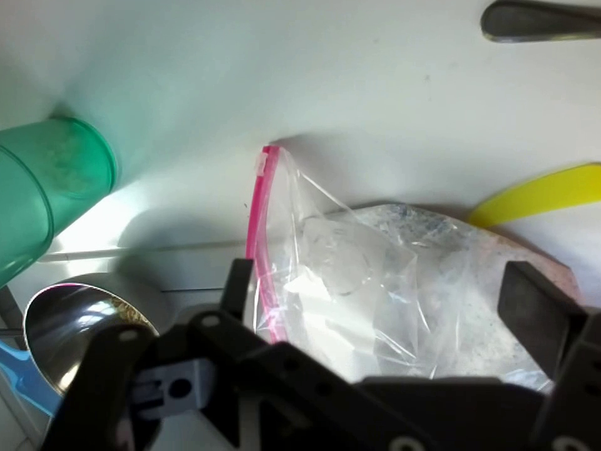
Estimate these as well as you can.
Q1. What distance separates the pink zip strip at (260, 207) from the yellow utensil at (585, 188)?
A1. Estimated: 18.8 cm.

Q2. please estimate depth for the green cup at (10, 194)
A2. Roughly 23.3 cm.

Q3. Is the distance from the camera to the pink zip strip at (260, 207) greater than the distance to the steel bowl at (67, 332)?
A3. Nope

